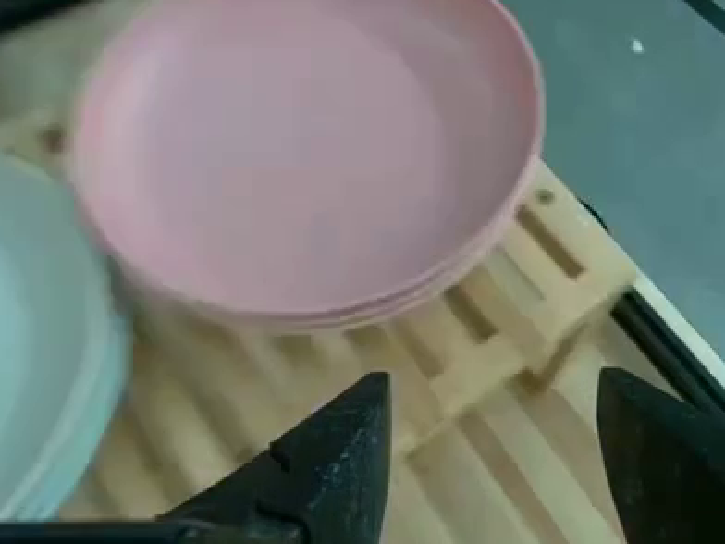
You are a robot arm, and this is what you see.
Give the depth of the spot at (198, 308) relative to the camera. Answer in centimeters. about 23.7 centimeters
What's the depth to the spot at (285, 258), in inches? about 10.5 inches
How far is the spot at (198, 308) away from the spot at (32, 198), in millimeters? about 87 millimeters
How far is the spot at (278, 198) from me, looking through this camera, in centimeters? about 28.5 centimeters
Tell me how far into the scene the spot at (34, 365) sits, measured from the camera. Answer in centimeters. about 26.1 centimeters
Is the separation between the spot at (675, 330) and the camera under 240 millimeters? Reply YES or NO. NO
